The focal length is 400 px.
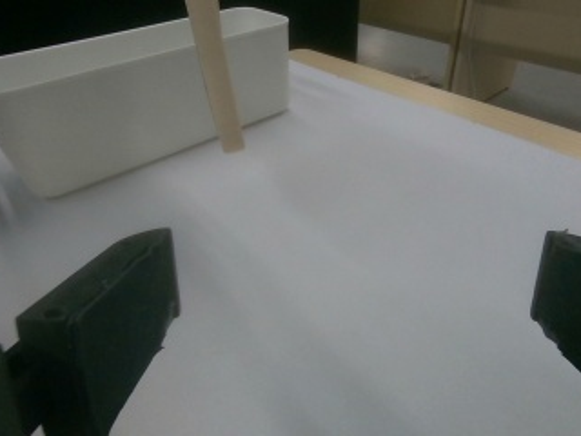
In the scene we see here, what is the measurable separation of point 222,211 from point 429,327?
176mm

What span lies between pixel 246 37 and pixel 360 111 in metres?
0.143

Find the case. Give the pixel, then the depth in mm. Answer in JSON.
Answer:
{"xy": [131, 115], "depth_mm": 346}

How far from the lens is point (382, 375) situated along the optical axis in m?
0.198

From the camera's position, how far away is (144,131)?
1.177 feet

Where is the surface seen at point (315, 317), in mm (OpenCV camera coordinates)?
(15, 58, 230)

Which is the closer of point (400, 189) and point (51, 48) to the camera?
point (400, 189)

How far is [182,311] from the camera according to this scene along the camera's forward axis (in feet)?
0.796

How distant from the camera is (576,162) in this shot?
326mm

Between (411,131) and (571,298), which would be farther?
(411,131)

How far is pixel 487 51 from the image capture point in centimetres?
156.4

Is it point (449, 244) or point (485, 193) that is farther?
point (485, 193)

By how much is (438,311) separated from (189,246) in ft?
0.567

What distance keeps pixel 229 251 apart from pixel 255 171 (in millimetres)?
101

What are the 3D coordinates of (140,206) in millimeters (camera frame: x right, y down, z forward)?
(-121, -10, 328)

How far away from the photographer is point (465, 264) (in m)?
0.250

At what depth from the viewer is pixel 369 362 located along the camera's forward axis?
0.204 meters

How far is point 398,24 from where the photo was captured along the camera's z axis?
6.097ft
